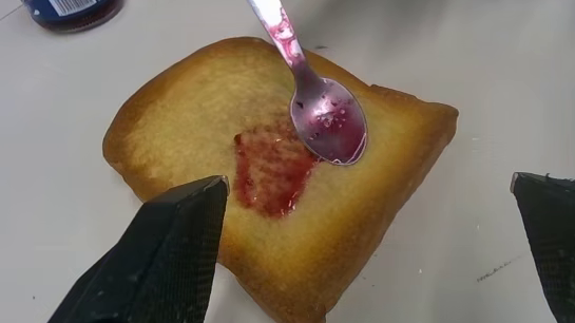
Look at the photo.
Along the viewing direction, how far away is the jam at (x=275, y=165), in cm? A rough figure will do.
About 17 cm from the camera.

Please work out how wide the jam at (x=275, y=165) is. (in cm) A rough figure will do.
Looks like 3 cm.

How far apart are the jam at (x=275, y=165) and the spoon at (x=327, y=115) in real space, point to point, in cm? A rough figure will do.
I'd say 3 cm.

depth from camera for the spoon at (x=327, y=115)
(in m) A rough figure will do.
0.17 m, roughly.

